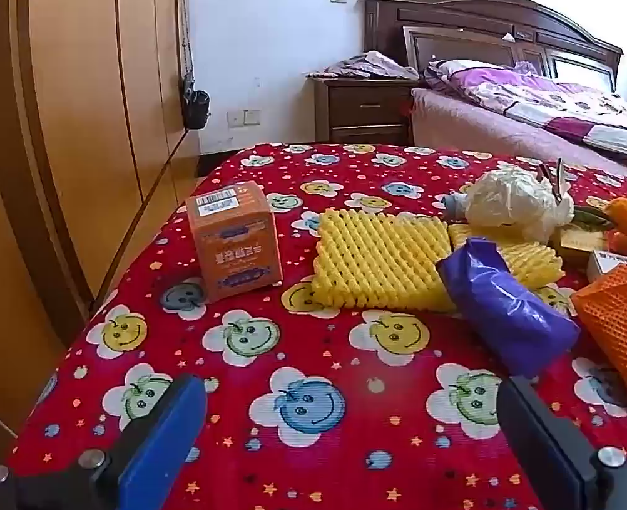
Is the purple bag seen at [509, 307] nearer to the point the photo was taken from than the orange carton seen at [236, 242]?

Yes

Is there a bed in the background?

Yes, there is.

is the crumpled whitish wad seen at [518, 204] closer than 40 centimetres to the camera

Yes

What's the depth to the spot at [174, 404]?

Around 9.2 centimetres.

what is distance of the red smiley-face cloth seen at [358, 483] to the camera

Depth: 11.9 centimetres.

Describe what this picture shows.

A gripper's two jaws reach over a red cloth with smiling flowers, where a box, yellow foam netting, a shiny purple bag and other items lie, with a bedroom behind.

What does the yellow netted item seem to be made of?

It seems to be made of soft plastic foam.

